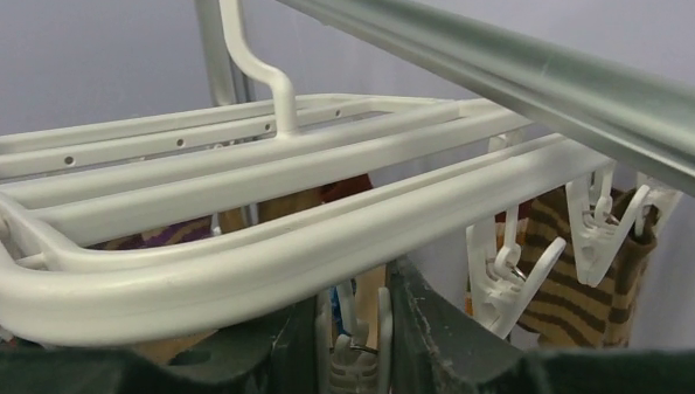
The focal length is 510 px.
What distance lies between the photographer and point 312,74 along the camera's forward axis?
2.386 feet

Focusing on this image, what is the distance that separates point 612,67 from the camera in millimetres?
113

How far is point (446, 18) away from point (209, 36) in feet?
1.151

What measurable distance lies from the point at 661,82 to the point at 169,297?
10.8cm

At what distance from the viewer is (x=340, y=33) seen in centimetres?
64.7

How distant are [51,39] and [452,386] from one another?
84.7 cm

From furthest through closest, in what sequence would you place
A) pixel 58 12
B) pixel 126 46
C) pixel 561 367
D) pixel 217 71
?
pixel 126 46 → pixel 58 12 → pixel 217 71 → pixel 561 367

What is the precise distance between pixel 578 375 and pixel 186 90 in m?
0.909

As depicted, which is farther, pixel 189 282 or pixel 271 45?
pixel 271 45

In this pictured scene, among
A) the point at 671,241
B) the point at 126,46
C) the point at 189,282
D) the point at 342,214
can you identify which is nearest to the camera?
the point at 189,282

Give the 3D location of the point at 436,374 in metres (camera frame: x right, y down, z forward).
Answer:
(0.011, 0.022, 0.062)

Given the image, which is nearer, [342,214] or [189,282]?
[189,282]

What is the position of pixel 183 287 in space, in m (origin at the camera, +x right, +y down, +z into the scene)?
(-0.031, 0.017, 0.095)

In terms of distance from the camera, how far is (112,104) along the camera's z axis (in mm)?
817

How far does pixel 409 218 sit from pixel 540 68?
51 millimetres

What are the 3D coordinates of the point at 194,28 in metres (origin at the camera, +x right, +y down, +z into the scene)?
(-0.253, -0.278, 0.837)

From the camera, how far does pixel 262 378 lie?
0.063m

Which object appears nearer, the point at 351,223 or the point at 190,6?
the point at 351,223

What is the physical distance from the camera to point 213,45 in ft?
1.521

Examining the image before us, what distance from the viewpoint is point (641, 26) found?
1.130 feet

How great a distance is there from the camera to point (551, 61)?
0.124m

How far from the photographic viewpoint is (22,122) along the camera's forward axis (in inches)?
29.82

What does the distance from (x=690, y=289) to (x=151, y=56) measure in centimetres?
78.6
